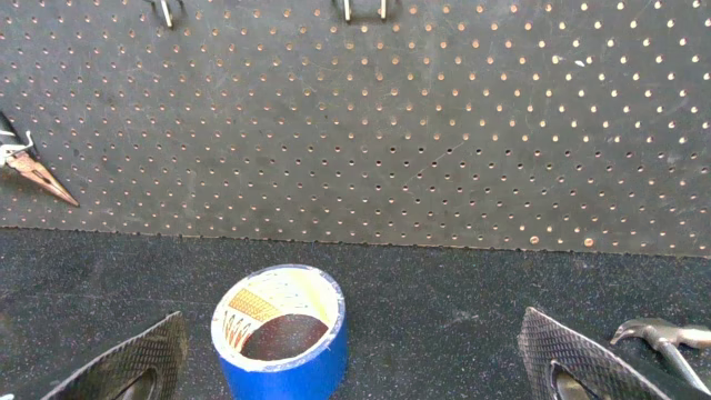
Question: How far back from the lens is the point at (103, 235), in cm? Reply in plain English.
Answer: The estimated depth of the point at (103, 235) from the camera is 41.4 centimeters.

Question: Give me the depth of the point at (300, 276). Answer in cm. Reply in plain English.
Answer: The camera is separated from the point at (300, 276) by 27.2 centimeters.

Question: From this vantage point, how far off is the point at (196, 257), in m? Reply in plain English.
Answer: Along the camera's viewing axis, the point at (196, 257) is 0.375 meters out.

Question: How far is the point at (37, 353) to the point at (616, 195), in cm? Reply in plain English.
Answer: The straight-line distance between the point at (37, 353) and the point at (616, 195) is 50.0 centimeters.

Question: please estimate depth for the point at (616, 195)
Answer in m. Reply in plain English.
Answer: Looking through the camera, the point at (616, 195) is about 0.329 meters away.

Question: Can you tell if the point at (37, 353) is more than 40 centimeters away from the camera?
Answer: No.

